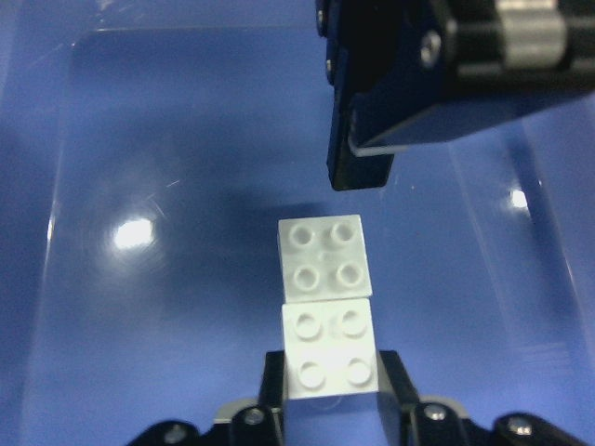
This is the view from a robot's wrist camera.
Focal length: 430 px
Q1. From the wrist camera's point of view, how high or low is the block at (321, 248) relative to the gripper's aim in m?
A1. up by 0.048 m

Q2. How far does the TCP still need to travel forward to reach the level of the block at (321, 248) in m?
A2. 0.006 m

Q3. Sideways, where's the block at (321, 248) compared to the fingertips in m?
A3. left by 0.004 m

